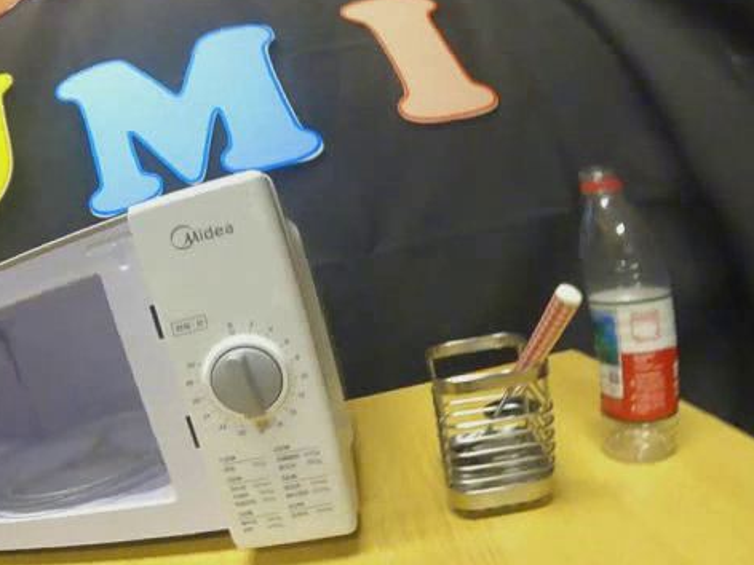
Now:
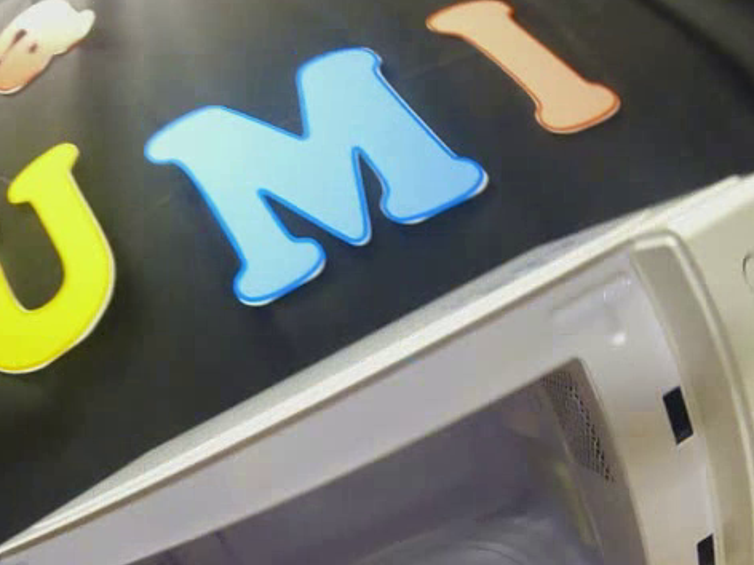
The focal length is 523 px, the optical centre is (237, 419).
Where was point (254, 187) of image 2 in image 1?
[126, 129]
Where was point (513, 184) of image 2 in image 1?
[347, 157]
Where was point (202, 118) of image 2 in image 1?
[107, 69]
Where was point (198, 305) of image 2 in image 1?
[64, 210]
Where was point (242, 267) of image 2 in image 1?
[99, 187]
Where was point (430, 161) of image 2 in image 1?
[277, 128]
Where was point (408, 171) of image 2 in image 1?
[253, 133]
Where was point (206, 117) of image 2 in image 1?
[111, 68]
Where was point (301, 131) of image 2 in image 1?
[178, 90]
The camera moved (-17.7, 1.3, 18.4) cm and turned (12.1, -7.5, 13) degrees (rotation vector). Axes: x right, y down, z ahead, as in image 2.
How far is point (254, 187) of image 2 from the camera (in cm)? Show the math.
Match in image 1: (126, 129)
Lens distortion: too large to triangulate
Estimated depth ≈ 55.8 cm
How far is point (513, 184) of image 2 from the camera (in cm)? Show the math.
Match in image 1: (347, 157)
Lens distortion: too large to triangulate
Estimated depth ≈ 48.0 cm
